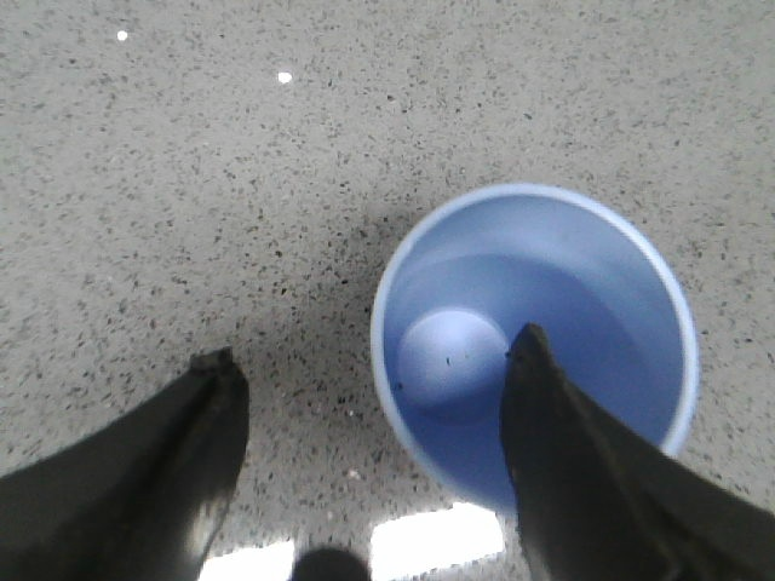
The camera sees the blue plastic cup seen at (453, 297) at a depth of 239 millimetres.
